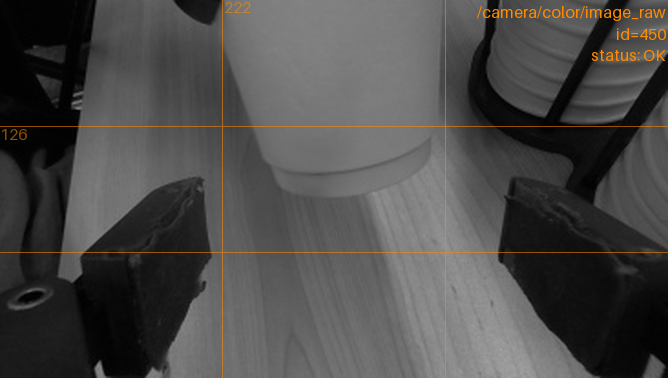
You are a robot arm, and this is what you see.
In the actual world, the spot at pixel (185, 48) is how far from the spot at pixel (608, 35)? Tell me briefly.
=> Best guess: 28.0cm.
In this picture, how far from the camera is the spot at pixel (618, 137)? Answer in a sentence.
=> It's about 16.9cm away.
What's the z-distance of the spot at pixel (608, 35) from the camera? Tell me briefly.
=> 16.3cm or so.
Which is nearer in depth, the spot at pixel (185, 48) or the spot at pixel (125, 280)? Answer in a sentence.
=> The nearer one is the spot at pixel (125, 280).
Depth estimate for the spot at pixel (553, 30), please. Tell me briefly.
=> 17.5cm or so.
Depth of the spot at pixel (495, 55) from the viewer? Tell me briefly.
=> Close to 22.2cm.
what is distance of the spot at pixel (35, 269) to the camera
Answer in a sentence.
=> That's 21.7cm.
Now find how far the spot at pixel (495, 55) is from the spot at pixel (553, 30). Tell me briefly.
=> 4.7cm or so.
